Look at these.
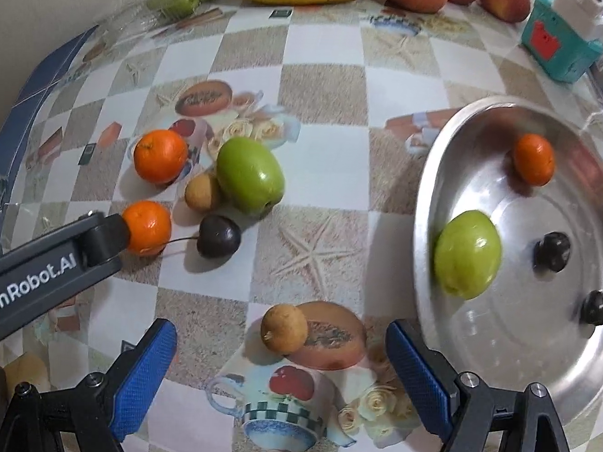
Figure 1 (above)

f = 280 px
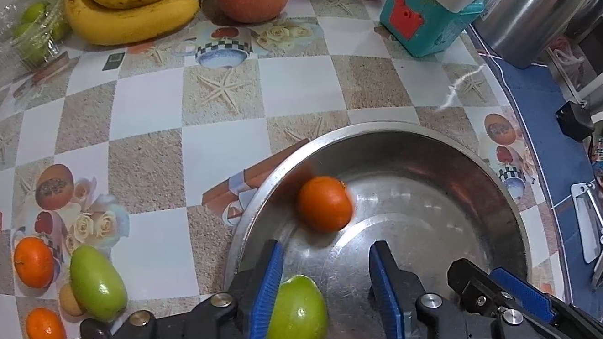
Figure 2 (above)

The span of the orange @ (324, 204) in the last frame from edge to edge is 3.4 cm.
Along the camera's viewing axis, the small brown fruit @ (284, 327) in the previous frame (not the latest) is 13.2 cm out.
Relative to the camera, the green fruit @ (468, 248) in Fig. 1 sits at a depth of 11.3 cm.
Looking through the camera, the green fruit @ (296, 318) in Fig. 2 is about 13.8 cm away.
